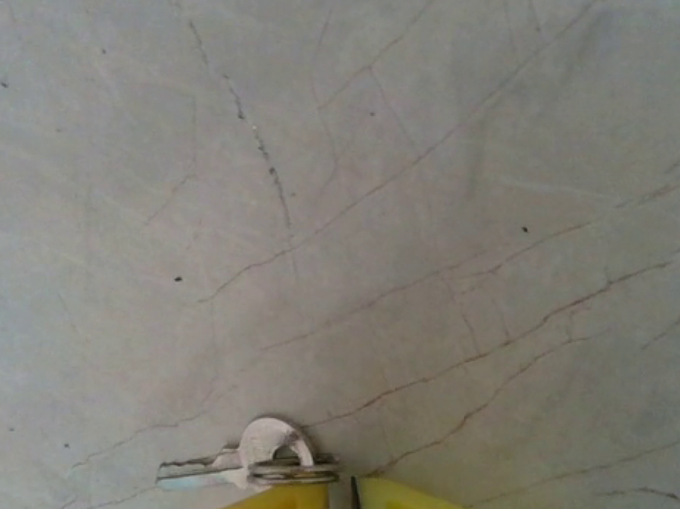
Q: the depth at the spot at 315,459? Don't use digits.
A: Nine centimetres.
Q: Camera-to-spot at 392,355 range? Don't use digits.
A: Eight centimetres.
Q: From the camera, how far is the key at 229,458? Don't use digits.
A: Ten centimetres.
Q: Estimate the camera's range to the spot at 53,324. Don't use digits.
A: Eleven centimetres.
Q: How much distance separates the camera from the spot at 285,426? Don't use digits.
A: Nine centimetres.
